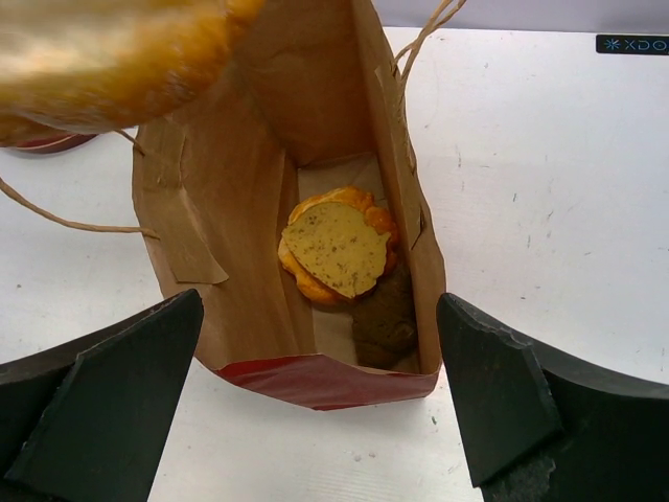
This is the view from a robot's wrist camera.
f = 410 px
Check whether the point at <54, 386> lies at a greater depth than the point at <461, 411>.
Options: Yes | No
Answer: No
What distance separates the point at <580, 247> from the camera?
Options: 18.2 inches | 9.7 inches | 34.4 inches
Answer: 18.2 inches
Tell me if the point at <430, 74> is nearer to the camera than 33 inches.
Options: No | Yes
Answer: Yes
For the log: distance between the point at <580, 247> and the point at <54, 386>?
Options: 12.1 inches | 20.2 inches | 7.2 inches | 33.7 inches
Answer: 20.2 inches
Does the point at <556, 382> appear deeper in the image than the point at <107, 174>?
Options: No | Yes
Answer: No
